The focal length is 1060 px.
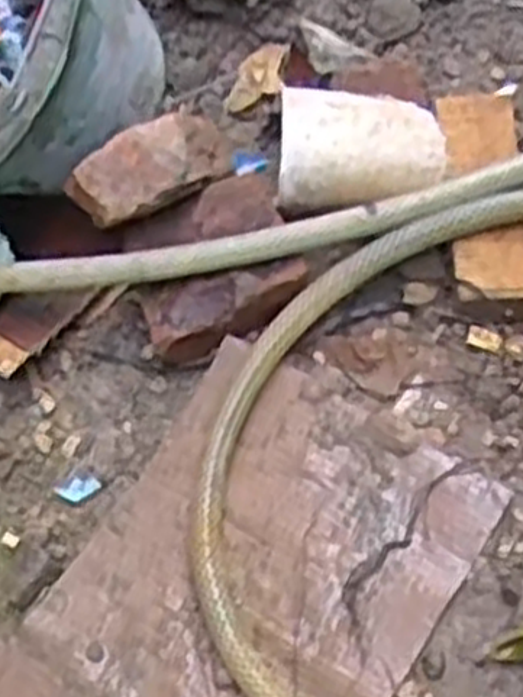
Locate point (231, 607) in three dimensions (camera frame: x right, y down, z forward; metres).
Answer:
(-0.018, 0.163, 0.666)

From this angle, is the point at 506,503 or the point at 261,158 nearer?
the point at 506,503

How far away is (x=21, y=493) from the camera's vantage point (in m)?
0.75

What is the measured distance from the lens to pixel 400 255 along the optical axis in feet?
2.34

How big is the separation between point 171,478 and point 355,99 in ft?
0.94

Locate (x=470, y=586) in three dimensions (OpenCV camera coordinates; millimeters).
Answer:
(132, 151, 654)

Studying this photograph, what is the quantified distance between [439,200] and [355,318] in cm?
10.1

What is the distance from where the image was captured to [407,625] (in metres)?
0.65

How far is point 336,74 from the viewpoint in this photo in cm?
76.9

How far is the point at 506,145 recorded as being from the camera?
29.42 inches

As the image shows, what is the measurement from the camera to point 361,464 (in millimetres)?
696

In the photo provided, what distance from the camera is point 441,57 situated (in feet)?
2.67

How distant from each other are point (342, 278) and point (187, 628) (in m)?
0.25

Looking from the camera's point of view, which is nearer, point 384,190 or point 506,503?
point 506,503

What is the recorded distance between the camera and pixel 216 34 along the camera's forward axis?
86.4cm

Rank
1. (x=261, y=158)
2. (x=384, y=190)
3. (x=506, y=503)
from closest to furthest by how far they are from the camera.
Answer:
(x=506, y=503) < (x=384, y=190) < (x=261, y=158)

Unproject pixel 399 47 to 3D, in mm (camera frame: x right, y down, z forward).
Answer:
(108, -234, 820)

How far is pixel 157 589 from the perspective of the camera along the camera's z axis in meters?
0.69

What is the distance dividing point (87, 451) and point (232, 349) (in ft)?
0.40

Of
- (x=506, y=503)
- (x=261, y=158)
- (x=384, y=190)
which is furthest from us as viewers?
(x=261, y=158)

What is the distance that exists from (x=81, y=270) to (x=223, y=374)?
0.12 metres

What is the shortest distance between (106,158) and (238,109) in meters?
0.15
